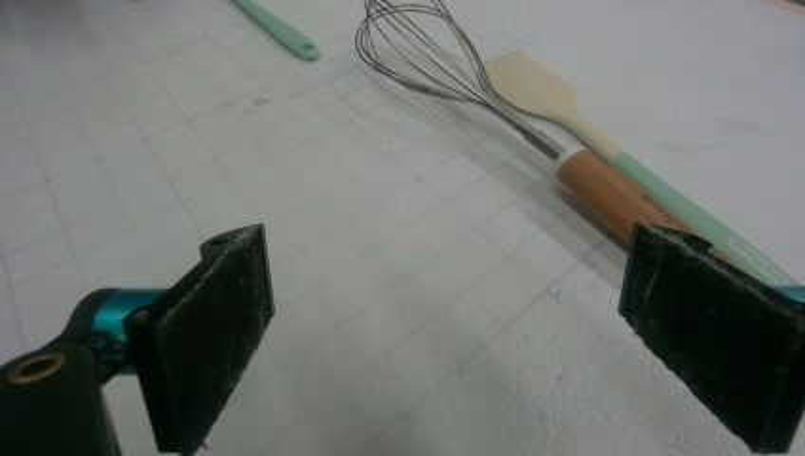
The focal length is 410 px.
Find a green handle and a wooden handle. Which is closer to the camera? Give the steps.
Green handle: at (291, 38), depth: about 27.1 cm
Wooden handle: at (597, 183), depth: about 17.1 cm
Compare the depths: 17.1 < 27.1
Answer: wooden handle
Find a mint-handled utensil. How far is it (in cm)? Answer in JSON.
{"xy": [526, 84], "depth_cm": 24.2}
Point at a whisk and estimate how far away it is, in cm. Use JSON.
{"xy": [401, 52], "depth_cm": 26.7}
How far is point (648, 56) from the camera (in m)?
0.259
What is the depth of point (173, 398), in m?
0.063
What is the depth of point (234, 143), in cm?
21.6
